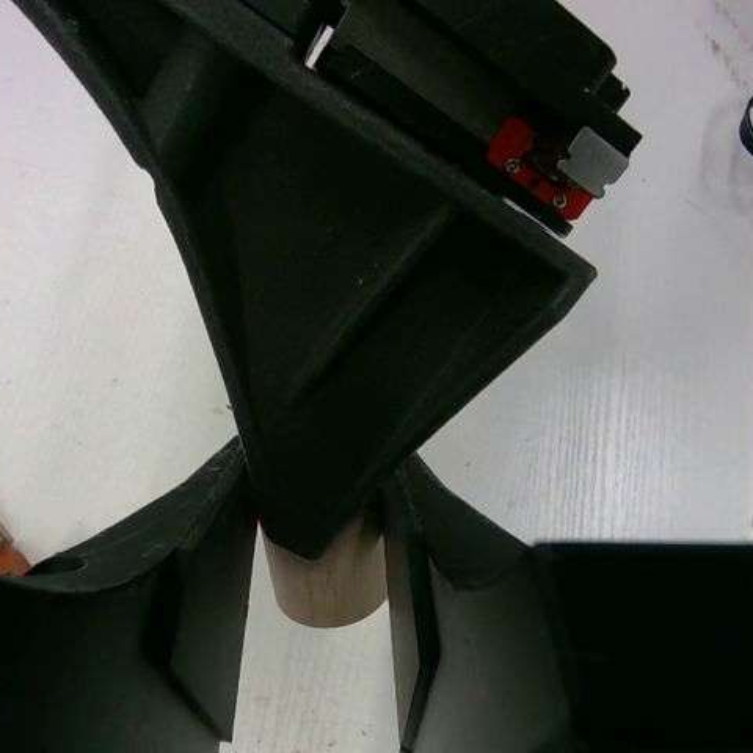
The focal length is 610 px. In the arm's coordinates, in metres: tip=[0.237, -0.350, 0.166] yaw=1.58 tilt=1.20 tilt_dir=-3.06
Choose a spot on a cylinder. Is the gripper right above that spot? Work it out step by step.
Cylinder: at (323, 584)
Going straight down, the gripper lands at: (315, 482)
Gap right in the image ≈ 0.004 m
Gap up in the image ≈ -0.024 m
Image right, in the arm's axes = (cos(yaw), sin(yaw)) = (cos(1.58), sin(1.58)) = (-0.009, 1.000)
Image up, in the arm's axes = (-sin(yaw), cos(yaw)) = (-1.000, -0.009)
Move = gap right × image right + gap up × image up = 0.004 × (-0.009, 1.000) + (-0.024) × (-1.000, -0.009) = (0.024, 0.004) m
Goal = tip + move = (0.237, -0.350) + (0.024, 0.004) = (0.261, -0.346) m
Distance to move = √(0.024² + 0.004²) = 0.024 m
Lined up (within 0.02 m)? 0.024 ≥ 0.02, so no
